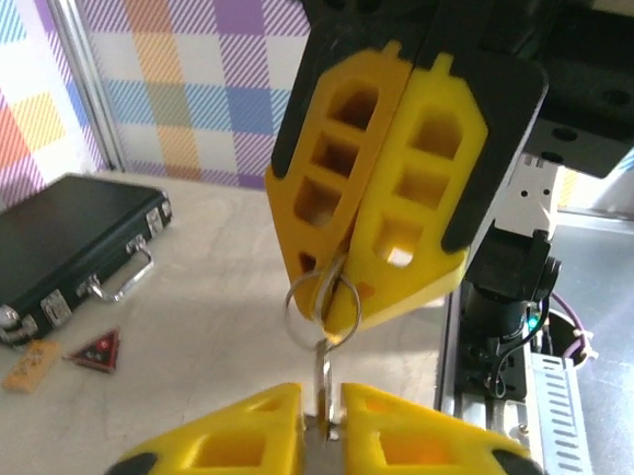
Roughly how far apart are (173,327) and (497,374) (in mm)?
372

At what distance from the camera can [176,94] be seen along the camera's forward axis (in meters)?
0.83

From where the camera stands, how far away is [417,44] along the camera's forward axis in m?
0.09

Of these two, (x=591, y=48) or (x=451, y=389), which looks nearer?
(x=591, y=48)

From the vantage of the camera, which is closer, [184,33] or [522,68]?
[522,68]

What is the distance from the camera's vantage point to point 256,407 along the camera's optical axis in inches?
3.14

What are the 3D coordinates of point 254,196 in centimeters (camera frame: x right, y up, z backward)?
(-11.3, 7.4, -78.0)

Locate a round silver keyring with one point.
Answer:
(322, 304)

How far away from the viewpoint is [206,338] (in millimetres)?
506

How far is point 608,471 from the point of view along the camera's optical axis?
1.208 feet

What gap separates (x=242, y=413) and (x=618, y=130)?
11.4cm

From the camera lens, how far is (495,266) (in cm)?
40.7

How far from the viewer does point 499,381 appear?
435 mm

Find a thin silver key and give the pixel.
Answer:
(325, 377)

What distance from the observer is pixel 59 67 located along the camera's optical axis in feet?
2.66

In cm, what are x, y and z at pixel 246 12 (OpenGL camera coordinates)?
(-11.5, 37.0, -70.9)

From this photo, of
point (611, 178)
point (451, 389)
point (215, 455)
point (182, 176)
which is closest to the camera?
point (215, 455)

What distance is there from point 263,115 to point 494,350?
1.874 feet

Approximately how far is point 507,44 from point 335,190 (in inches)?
1.75
